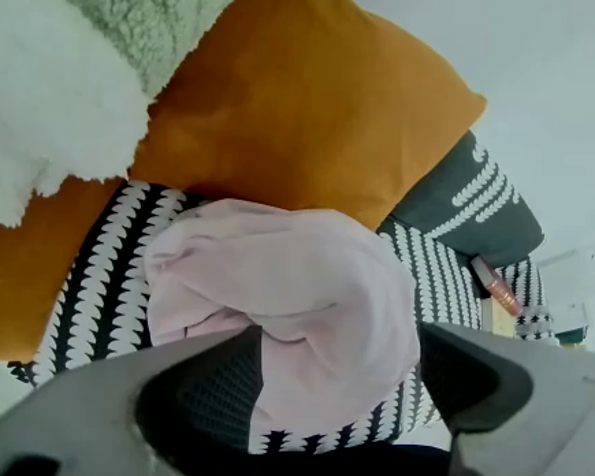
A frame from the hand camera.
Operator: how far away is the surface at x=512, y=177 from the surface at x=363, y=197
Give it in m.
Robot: approx. 0.566 m
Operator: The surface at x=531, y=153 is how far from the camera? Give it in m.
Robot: approx. 0.314 m
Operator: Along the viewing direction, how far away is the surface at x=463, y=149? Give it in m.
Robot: approx. 0.349 m
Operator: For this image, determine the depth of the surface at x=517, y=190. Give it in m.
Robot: approx. 0.427 m
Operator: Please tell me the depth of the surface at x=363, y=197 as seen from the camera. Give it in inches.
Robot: approx. 11.7 in
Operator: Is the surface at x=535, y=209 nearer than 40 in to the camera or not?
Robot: yes
